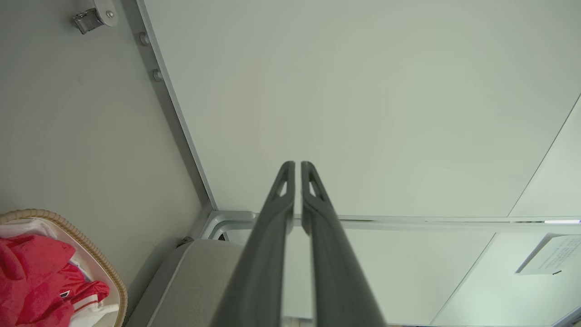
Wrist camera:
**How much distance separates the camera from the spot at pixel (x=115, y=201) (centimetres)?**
Maybe 51.3 cm.

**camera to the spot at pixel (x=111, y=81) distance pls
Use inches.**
Depth: 19.7 in.

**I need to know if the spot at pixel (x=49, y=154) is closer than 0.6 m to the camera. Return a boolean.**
true

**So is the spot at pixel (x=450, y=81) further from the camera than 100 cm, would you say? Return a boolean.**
false

